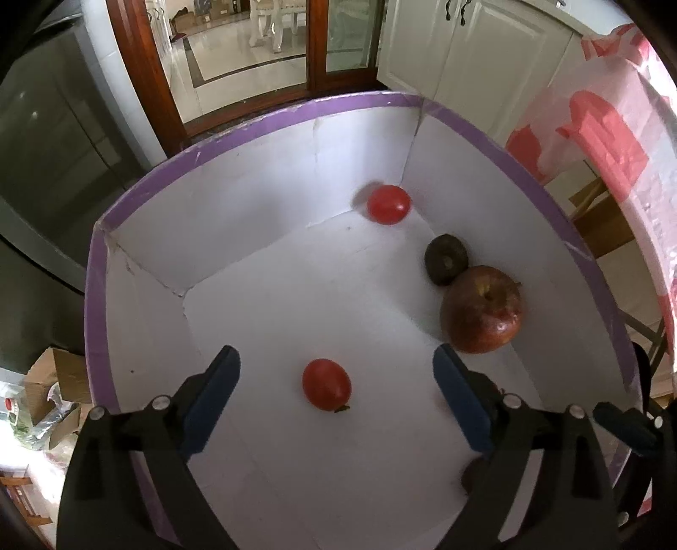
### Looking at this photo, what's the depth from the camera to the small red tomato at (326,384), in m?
The small red tomato at (326,384) sits about 0.160 meters away.

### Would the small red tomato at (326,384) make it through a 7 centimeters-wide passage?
Yep.

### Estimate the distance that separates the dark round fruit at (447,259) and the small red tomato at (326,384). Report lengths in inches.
Just about 5.3 inches.

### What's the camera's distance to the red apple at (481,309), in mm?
It's about 153 millimeters away.

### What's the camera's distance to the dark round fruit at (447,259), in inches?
Looks like 7.9 inches.

